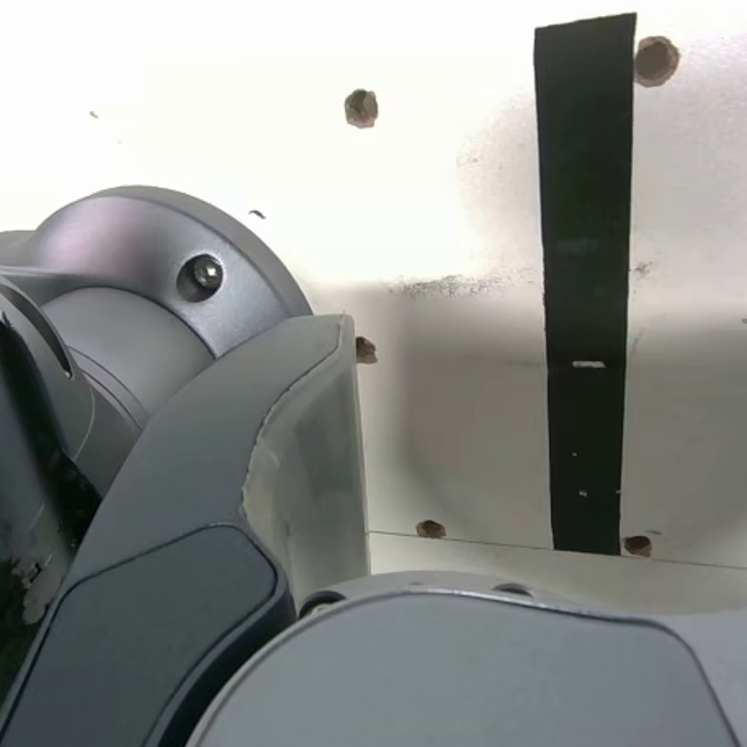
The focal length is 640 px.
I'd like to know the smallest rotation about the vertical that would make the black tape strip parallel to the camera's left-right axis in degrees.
Approx. 81°.
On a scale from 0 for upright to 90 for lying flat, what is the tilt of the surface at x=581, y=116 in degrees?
Approx. 90°.
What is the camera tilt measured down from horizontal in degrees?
Approx. 56°.
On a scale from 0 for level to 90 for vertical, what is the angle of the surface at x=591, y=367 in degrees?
Approx. 0°.
